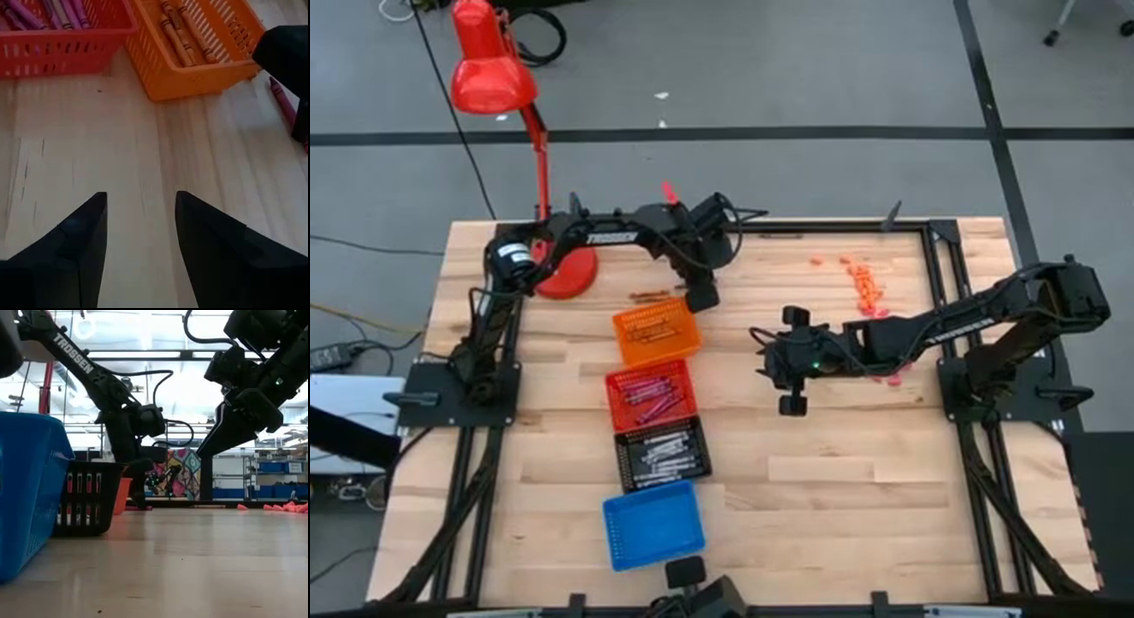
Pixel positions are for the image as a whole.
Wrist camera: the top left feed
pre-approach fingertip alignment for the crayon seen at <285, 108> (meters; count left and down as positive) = (-0.164, -0.002)
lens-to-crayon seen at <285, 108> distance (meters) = 0.283
